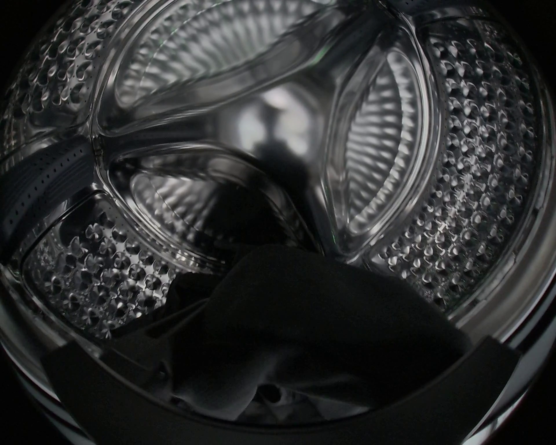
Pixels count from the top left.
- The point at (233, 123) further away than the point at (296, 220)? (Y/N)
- N.
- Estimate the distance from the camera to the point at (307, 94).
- 103 mm.
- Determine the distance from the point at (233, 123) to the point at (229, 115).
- 9 mm.
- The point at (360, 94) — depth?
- 109 mm.
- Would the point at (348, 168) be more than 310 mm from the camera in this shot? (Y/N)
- N.
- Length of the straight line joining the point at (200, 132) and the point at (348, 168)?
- 165 mm.
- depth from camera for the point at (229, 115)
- 111 mm.
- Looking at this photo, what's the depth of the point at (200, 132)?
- 121 mm.
